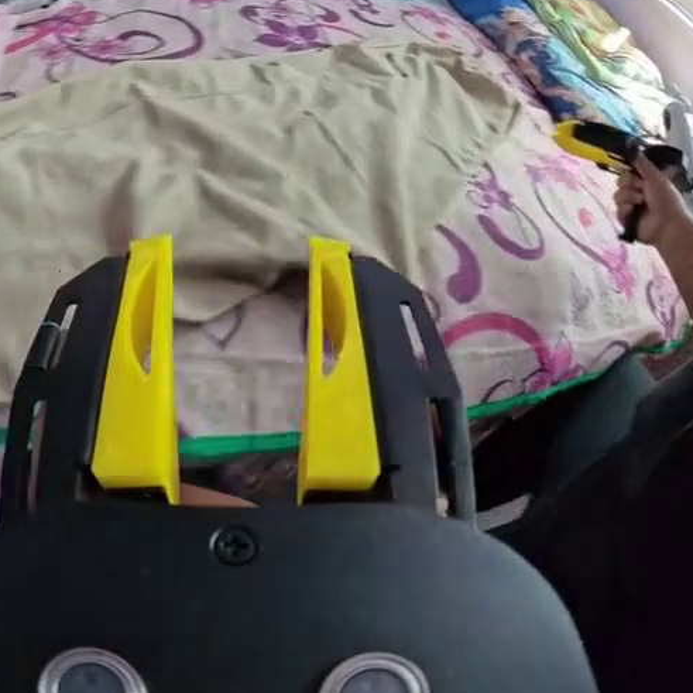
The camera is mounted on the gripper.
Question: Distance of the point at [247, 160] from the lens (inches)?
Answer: 13.5 inches from the camera.

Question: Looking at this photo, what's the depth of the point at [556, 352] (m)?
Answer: Depth: 0.507 meters.

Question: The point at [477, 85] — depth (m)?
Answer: I'd estimate 0.670 meters.

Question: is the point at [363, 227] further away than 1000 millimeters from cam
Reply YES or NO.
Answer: NO.

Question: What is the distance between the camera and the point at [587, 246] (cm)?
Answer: About 60.9 centimeters from the camera.

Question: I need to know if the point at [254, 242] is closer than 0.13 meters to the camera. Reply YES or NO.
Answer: NO.

